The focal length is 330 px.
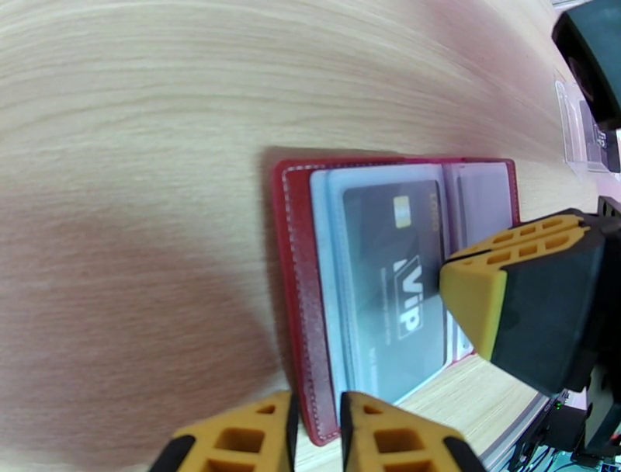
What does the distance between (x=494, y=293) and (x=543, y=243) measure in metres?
0.028

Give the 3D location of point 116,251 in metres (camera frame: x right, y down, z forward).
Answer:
(-0.054, 0.002, 0.077)

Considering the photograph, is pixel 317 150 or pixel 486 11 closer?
pixel 317 150

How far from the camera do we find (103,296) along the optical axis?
75mm

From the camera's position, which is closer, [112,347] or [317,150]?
[112,347]

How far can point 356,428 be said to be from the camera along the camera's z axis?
0.068 metres

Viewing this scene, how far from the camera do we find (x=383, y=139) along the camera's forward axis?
122 mm

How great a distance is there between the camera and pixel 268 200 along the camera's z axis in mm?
100

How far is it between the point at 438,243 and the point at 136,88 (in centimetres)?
12.3

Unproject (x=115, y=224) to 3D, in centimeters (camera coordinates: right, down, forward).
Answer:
(-5.4, -0.5, 7.7)

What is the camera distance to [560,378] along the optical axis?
0.080 metres

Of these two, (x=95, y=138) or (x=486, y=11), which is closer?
(x=95, y=138)

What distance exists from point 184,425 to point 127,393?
2.2 centimetres

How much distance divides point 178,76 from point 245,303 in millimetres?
73

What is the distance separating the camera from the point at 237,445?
0.233 feet

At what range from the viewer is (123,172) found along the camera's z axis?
0.252ft

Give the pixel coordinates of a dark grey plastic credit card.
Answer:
(388,271)

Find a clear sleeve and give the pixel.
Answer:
(326, 233)

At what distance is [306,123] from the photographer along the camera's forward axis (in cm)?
10.5
